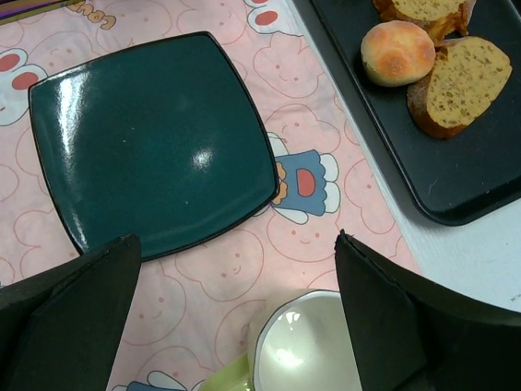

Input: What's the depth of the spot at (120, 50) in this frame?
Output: 32.4 cm
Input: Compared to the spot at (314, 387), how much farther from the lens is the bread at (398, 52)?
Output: 5.4 cm
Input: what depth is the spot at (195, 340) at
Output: 29.5 cm
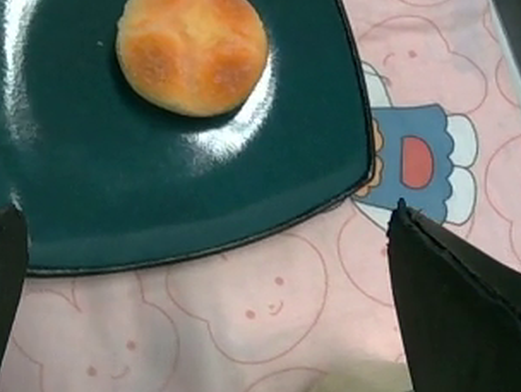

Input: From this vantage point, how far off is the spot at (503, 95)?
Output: 35.1 cm
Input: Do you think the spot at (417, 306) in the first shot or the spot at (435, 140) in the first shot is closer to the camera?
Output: the spot at (417, 306) in the first shot
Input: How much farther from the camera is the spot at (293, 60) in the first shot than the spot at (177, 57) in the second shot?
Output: 7.8 cm
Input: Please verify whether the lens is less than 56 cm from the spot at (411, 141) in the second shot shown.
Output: yes
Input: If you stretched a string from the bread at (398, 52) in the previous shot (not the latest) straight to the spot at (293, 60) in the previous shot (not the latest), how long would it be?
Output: 9.6 cm
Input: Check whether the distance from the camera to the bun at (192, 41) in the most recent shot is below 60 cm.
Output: yes
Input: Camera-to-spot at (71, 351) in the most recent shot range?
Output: 30.3 cm
